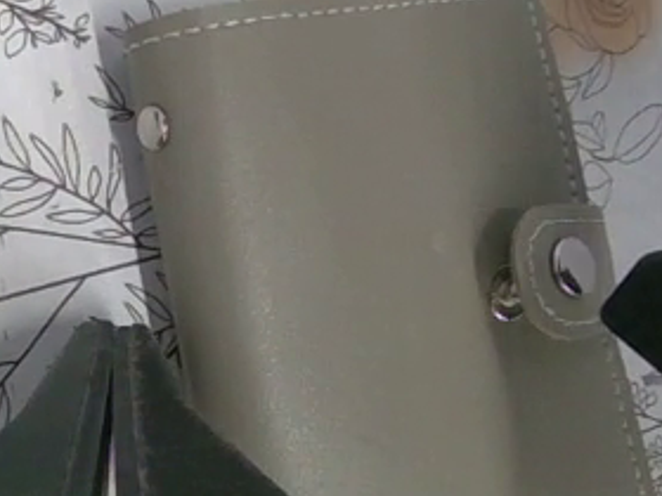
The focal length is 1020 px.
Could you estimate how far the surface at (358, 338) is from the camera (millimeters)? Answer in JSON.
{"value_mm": 160}
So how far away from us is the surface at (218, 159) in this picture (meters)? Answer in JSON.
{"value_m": 0.148}
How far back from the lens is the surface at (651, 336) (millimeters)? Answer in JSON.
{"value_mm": 149}
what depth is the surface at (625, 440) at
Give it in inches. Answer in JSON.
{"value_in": 7.6}
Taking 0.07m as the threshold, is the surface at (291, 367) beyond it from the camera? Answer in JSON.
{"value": true}
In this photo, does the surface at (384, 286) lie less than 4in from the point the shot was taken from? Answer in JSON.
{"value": false}
